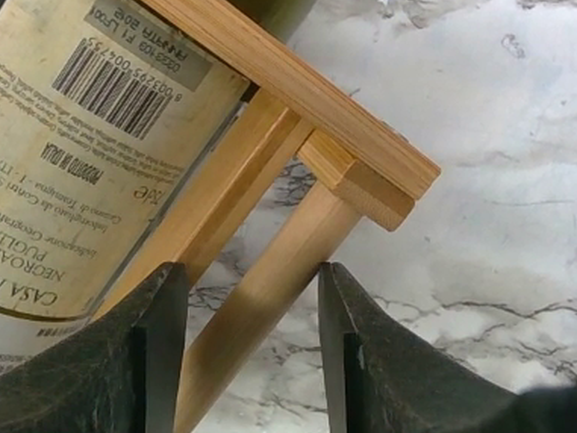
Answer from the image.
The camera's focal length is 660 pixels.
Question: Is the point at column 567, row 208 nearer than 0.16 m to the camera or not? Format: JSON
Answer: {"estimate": false}

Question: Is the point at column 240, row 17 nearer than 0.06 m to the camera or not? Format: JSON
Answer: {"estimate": false}

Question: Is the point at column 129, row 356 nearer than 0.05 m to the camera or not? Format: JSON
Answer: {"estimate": false}

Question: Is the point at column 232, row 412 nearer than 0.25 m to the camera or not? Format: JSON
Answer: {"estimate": false}

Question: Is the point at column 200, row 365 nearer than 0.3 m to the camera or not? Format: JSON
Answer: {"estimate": true}

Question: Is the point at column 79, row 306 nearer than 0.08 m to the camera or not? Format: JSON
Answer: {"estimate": false}

